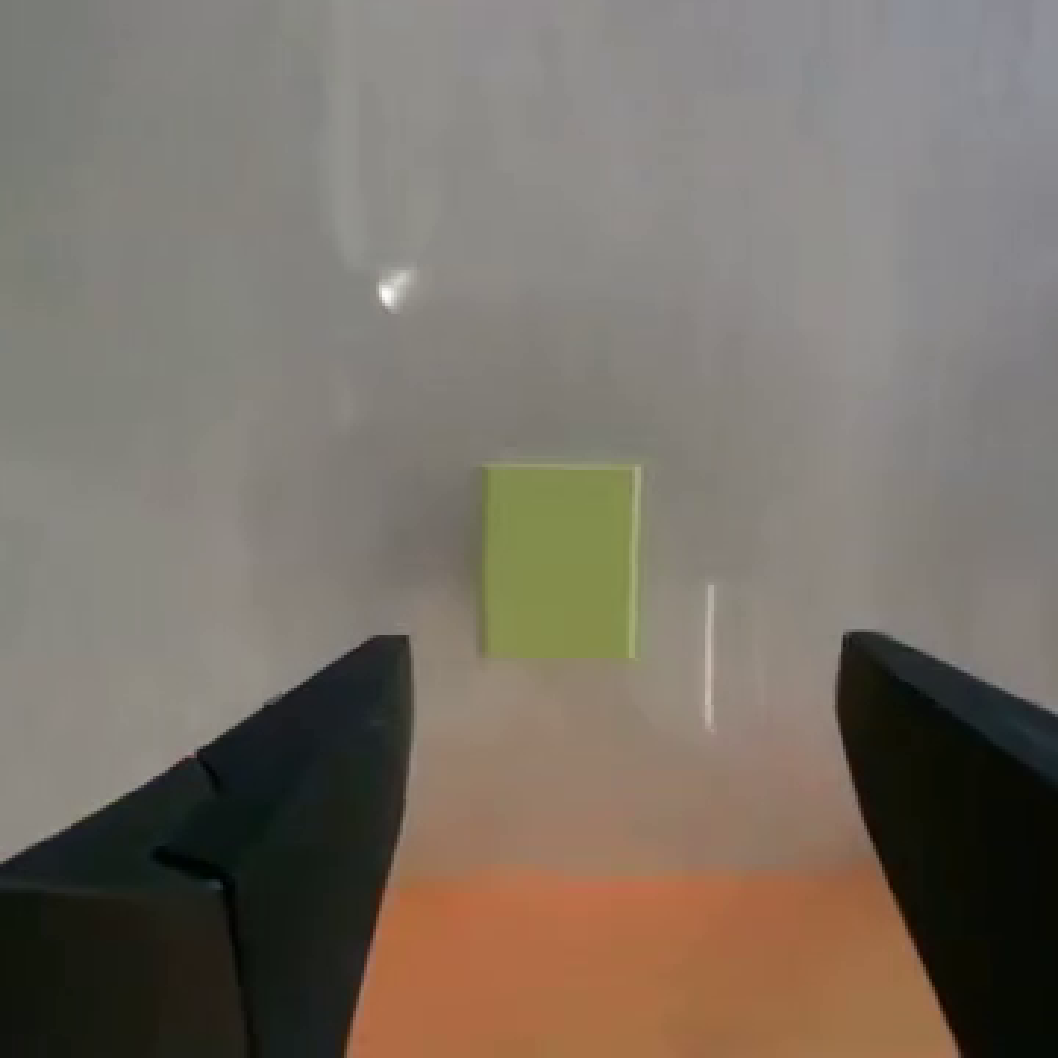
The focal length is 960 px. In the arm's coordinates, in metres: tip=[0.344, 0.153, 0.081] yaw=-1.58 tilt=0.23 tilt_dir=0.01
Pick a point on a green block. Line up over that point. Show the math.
Green block: at (562, 559)
Going straight down, the gripper lands at: (617, 569)
Error right in the picture ~ -0.010 m
Error up in the picture ~ 0.002 m
Picture right, in the arm's axes = (cos(yaw), sin(yaw)) = (cos(-1.58), sin(-1.58)) = (-0.009, -1.000)
Picture up, in the arm's axes = (-sin(yaw), cos(yaw)) = (1.000, -0.009)
Move = error right * picture right + error up * picture up = -0.010 * (-0.009, -1.000) + 0.002 * (1.000, -0.009) = (0.002, 0.010) m
Goal = tip + move = (0.344, 0.153) + (0.002, 0.010) = (0.346, 0.163) m
Length of the move = sqrt(0.002**2 + 0.010**2) = 0.010 m
Lined up before moving (within 0.02 m)? 0.010 < 0.02, so yes
